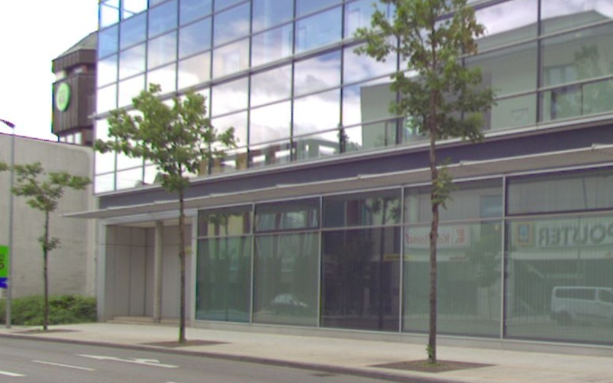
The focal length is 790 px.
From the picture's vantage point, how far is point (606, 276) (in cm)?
1704

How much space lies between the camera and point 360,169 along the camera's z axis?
77.9 feet

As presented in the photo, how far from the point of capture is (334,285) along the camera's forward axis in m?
24.5

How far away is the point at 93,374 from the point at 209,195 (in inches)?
475

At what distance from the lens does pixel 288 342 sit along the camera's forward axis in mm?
22331

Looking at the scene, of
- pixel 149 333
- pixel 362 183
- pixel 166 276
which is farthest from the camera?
pixel 166 276

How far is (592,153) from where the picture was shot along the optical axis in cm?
1649

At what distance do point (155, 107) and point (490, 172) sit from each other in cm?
913

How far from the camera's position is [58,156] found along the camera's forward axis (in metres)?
43.8

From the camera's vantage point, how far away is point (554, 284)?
714 inches

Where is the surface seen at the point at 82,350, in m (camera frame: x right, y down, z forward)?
(-5.81, 4.13, 22.03)

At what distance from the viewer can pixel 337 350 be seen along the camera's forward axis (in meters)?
19.1

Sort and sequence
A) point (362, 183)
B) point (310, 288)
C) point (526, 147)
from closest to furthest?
1. point (526, 147)
2. point (362, 183)
3. point (310, 288)

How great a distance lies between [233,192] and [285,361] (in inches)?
374

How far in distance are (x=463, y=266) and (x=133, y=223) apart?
18978mm

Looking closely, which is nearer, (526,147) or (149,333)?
(526,147)

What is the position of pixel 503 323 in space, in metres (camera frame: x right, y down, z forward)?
(4.89, 3.17, 19.08)

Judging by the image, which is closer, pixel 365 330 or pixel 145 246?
pixel 365 330

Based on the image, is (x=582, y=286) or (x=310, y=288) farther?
(x=310, y=288)

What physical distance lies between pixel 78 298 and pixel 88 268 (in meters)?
6.88

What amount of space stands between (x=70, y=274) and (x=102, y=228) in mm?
8151

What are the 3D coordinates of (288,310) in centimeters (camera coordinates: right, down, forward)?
(-55, 376, 2601)

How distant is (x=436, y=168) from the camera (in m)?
19.2
